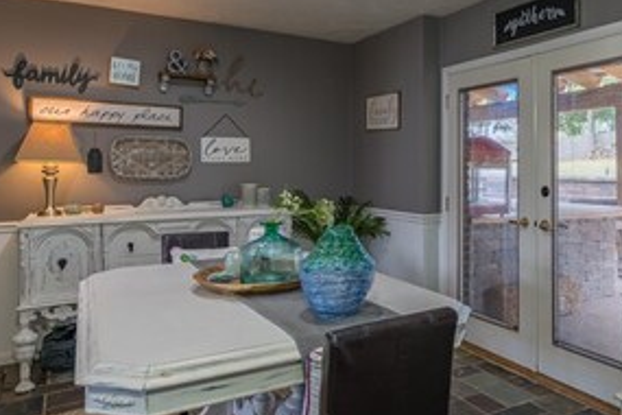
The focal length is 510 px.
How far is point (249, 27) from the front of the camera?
4.55 meters

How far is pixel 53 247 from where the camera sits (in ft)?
12.4

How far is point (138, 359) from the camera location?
60.8 inches

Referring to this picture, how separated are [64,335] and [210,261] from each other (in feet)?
4.95

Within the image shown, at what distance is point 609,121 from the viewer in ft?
8.55

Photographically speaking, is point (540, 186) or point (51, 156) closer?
point (540, 186)

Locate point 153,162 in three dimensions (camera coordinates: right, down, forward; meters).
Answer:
(-1.14, -0.39, 4.44)

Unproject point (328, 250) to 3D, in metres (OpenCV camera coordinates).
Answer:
(0.09, 0.13, 1.76)

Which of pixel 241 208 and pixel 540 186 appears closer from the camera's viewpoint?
pixel 540 186

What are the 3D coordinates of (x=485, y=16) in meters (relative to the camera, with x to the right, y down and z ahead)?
(1.30, -1.41, 3.45)

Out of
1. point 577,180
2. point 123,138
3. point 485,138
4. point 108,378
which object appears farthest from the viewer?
point 123,138

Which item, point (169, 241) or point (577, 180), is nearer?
point (577, 180)

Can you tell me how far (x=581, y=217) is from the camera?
9.40 feet

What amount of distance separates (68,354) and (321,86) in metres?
2.84

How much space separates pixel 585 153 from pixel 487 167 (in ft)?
2.96

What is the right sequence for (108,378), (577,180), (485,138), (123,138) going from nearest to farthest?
(108,378), (577,180), (485,138), (123,138)

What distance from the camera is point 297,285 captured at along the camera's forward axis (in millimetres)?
2197

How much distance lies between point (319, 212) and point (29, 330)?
214 cm

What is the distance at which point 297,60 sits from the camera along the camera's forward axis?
4790 millimetres

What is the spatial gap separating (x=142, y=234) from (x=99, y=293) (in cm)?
164

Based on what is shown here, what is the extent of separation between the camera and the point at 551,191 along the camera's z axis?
119 inches

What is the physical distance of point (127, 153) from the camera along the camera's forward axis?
4.38 m

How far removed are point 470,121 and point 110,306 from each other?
275 cm
